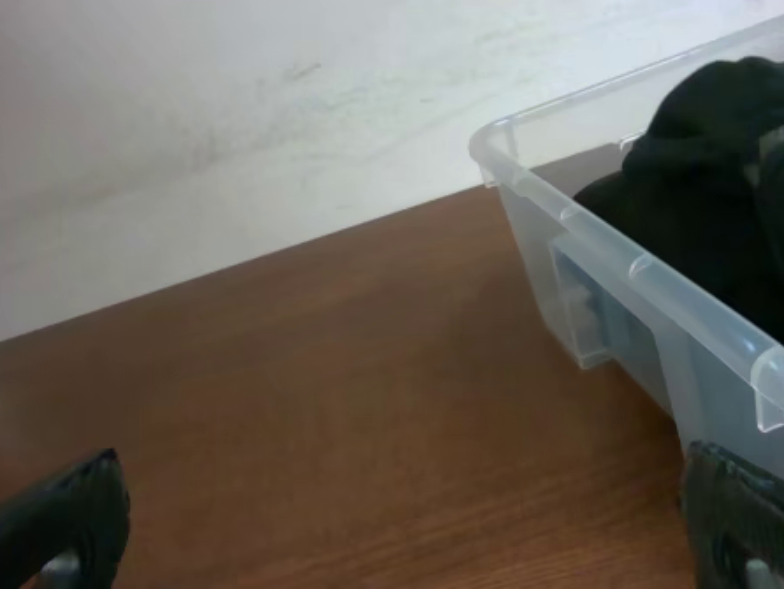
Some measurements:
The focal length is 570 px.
Input: Tell me the sideways distance I'd have to cover to line up with the black garment at 728,229.
Output: right: 12.4cm
Input: How far ahead of the fingertips, along the approach axis, is the black garment at 728,229?
Output: about 13.4cm
